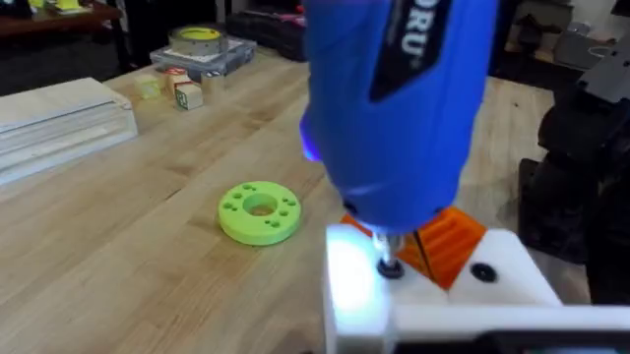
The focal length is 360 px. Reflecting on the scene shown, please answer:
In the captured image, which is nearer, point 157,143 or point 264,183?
point 264,183

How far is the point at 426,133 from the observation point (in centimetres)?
8.1

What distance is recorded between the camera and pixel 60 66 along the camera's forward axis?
2640mm

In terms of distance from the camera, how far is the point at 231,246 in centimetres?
36.6

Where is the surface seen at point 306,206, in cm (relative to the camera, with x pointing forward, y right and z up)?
(42.6, -0.7, -3.1)

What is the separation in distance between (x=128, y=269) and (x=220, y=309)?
0.098m

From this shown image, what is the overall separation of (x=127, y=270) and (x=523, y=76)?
1.651 meters

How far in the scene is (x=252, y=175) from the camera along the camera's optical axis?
464 millimetres

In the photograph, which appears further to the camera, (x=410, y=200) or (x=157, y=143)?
(x=157, y=143)

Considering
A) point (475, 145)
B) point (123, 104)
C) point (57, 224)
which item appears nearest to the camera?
point (57, 224)

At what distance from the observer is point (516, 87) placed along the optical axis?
0.827 metres

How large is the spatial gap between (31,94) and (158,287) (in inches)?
13.54

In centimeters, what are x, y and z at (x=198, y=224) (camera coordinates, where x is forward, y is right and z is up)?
(38.6, -12.3, -4.8)

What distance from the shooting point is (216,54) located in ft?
2.294

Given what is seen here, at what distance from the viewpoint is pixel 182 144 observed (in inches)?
19.93

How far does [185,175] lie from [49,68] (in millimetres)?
2875

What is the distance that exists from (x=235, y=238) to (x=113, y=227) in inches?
5.01

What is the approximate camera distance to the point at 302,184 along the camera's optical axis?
1.508 ft

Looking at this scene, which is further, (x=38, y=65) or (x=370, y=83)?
(x=38, y=65)

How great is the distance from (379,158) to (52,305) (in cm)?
33.2

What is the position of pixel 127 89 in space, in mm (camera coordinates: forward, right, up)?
(623, -322, 158)

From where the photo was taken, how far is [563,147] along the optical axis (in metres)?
0.379

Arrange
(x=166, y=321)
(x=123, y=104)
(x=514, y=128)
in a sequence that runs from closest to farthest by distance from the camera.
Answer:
(x=166, y=321), (x=123, y=104), (x=514, y=128)
